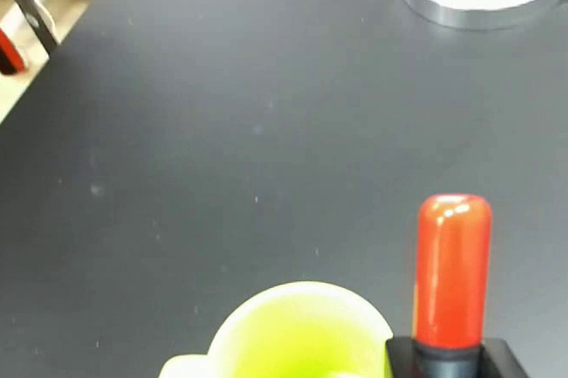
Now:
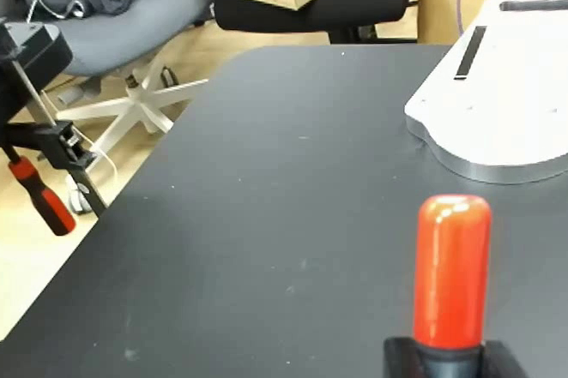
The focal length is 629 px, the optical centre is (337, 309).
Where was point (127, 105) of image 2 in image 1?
out of view
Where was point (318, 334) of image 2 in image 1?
[286, 174]
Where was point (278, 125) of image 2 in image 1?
out of view
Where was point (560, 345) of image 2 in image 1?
[518, 186]
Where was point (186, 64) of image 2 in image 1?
out of view
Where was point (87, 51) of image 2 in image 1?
out of view
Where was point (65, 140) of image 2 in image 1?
out of view
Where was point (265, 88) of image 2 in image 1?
out of view
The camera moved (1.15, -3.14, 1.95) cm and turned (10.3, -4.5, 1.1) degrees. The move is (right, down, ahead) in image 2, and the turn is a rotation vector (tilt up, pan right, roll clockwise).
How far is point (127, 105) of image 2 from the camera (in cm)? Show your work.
Same point in image 1: out of view, so can't triangulate
Estimated depth ≈ 195.2 cm
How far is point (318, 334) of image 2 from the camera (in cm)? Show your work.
Same point in image 1: (286, 174)
Lens distortion: small
Without the rotation = (286, 174) rotated by (-10.3, 4.5, -1.1) degrees = (335, 290)
Parallax in y = 290 − 334 = -44 px
Pixels from centre = 290 − 309 = -19 px
Depth = (focal length × move down − pixels from centre × move ahead) ÷ parallax = (629 × (-3.14) − (-19) × 1.95) ÷ (-44) = (-1975.06 − (-37.05)) ÷ (-44) = -1938.01 ÷ (-44) = 44.0 cm
